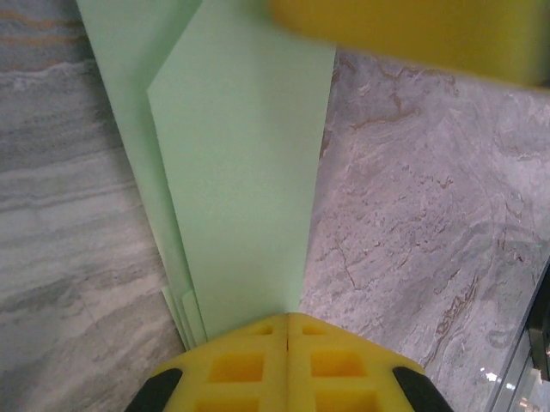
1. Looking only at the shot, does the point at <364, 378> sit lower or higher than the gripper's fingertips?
lower
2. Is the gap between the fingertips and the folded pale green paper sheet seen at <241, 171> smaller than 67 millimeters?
yes
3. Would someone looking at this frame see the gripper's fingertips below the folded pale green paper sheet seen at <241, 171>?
yes
